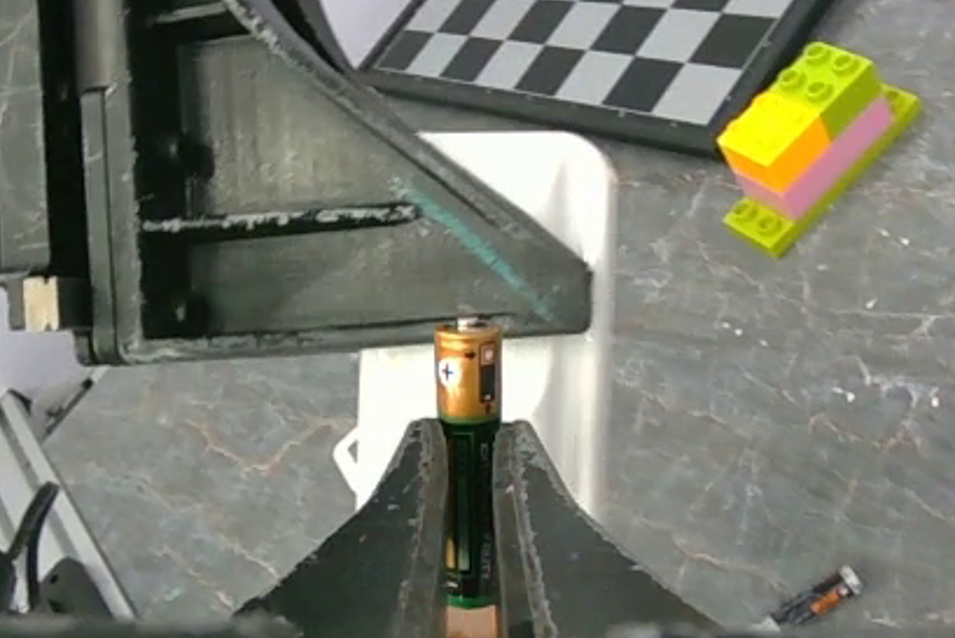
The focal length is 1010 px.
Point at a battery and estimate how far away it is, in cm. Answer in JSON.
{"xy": [465, 340], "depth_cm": 14.3}
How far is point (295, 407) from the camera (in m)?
0.567
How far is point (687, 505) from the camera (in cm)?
40.3
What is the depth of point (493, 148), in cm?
19.1
